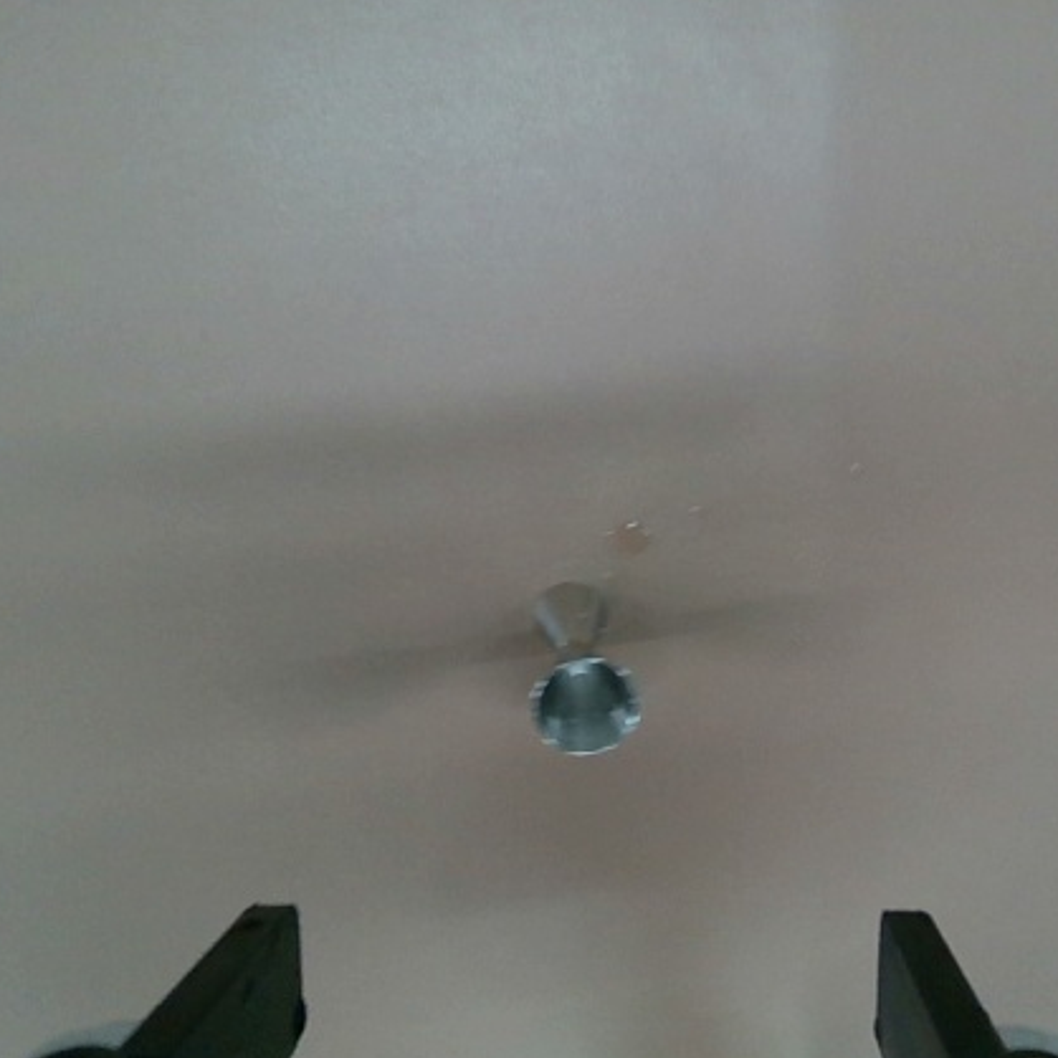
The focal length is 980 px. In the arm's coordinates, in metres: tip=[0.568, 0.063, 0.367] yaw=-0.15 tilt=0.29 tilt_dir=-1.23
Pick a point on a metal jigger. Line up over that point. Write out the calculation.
Metal jigger: at (606, 702)
Where the gripper would land: (534, 436)
Error right in the image ≈ 0.024 m
Error up in the image ≈ -0.108 m
Image right, in the arm's axes = (cos(yaw), sin(yaw)) = (cos(-0.15), sin(-0.15)) = (0.989, -0.149)
Image up, in the arm's axes = (-sin(yaw), cos(yaw)) = (0.149, 0.989)
Move = error right · image right + error up · image up = 0.024 · (0.989, -0.149) + (-0.108) · (0.149, 0.989) = (0.008, -0.110) m
Target = tip + move = (0.568, 0.063) + (0.008, -0.110) = (0.576, -0.047) m
Distance to move = √(0.008² + (-0.110)²) = 0.110 m
Already lined up (within 0.02 m)? 0.110 ≥ 0.02, so no
